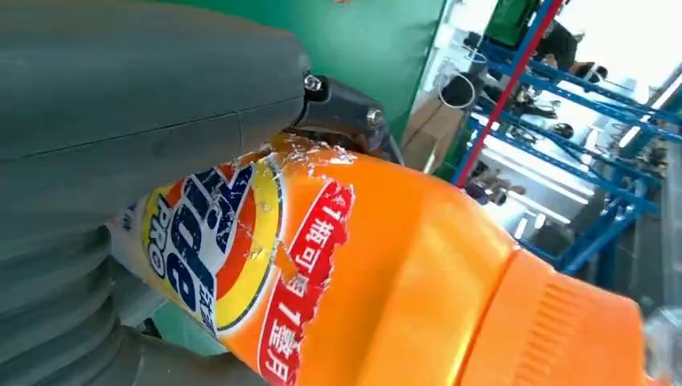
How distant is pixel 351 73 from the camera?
59.7 cm

